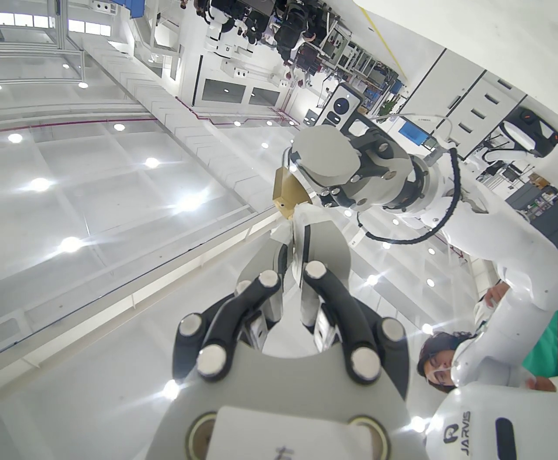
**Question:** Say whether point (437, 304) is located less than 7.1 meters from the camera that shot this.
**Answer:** Yes.

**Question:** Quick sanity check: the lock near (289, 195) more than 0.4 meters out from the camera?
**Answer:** No.

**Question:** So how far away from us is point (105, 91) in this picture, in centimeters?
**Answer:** Its depth is about 450.6 centimeters.

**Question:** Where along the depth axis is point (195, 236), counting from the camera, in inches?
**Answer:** Approximately 146.8 inches.

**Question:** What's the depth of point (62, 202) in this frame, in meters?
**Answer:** 3.085 meters, roughly.

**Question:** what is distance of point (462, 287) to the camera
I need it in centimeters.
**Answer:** Its depth is about 513.0 centimeters.

